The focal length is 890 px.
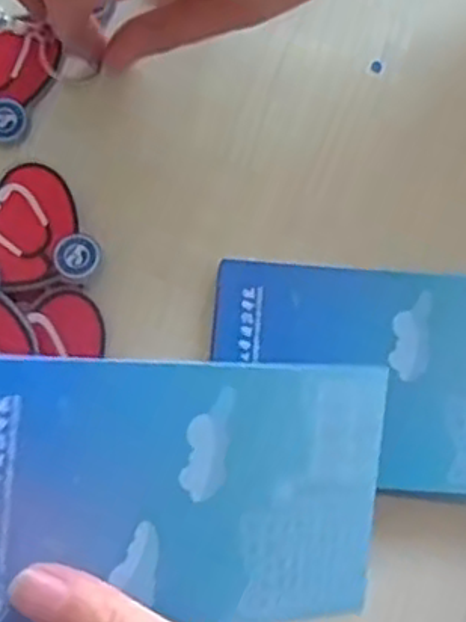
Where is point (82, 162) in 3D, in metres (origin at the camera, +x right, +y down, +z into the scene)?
(-0.058, -0.057, 0.343)

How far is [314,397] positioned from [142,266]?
10.1 centimetres

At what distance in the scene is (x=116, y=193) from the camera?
0.343 m

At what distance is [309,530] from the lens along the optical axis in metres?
0.278

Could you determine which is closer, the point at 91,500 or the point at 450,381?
the point at 91,500

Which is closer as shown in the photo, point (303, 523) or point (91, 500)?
point (91, 500)

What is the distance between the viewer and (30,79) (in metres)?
0.346

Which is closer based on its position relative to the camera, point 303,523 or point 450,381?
point 303,523

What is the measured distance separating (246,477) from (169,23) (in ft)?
0.547

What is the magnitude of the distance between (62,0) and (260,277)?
11.9 centimetres

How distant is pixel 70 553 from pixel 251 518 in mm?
56

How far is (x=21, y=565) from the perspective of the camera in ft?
0.769

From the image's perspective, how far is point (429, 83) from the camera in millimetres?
353

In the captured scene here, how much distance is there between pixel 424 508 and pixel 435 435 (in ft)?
0.098

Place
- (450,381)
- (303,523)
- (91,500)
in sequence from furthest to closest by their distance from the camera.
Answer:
(450,381) > (303,523) > (91,500)

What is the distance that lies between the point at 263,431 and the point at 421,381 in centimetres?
8.9

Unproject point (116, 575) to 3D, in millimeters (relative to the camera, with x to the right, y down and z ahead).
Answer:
(-32, 73, 247)

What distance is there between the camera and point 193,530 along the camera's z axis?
0.845 ft

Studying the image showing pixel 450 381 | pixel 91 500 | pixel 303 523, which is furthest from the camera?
pixel 450 381

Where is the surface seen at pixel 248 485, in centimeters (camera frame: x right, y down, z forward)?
(0.5, 5.2, 26.4)

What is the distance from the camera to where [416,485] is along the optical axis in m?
0.324

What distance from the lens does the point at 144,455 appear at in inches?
9.83

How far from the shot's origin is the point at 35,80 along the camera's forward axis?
1.136ft
